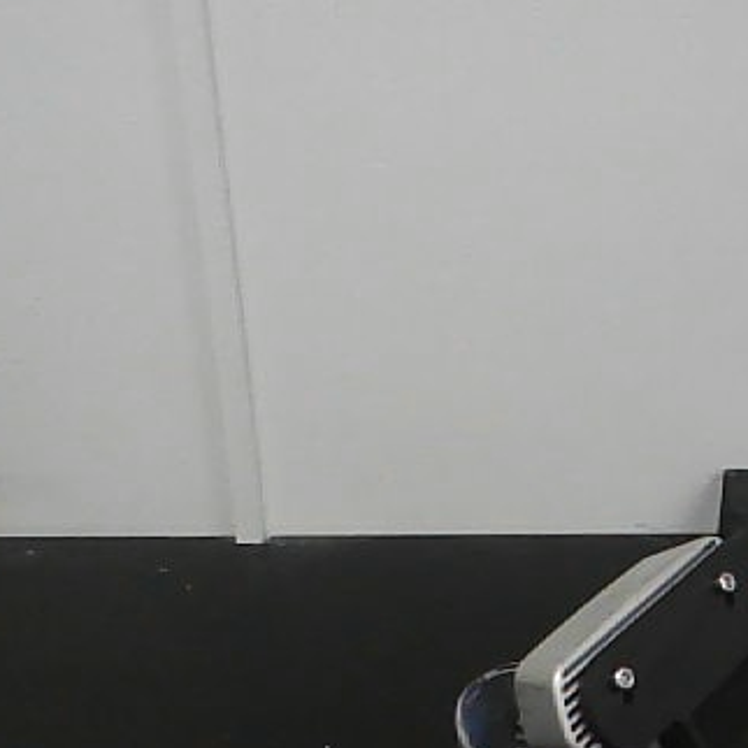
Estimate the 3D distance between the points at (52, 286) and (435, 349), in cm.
33.0
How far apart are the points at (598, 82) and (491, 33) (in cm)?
9.1
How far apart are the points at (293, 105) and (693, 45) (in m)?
0.317
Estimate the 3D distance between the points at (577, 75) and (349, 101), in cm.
18.1
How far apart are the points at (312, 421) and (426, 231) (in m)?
0.200
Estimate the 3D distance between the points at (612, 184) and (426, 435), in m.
0.275
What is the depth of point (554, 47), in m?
0.887
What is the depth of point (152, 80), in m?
0.904
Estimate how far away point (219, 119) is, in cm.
90.4
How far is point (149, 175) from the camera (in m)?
0.934
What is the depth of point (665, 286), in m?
0.968
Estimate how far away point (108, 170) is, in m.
0.934
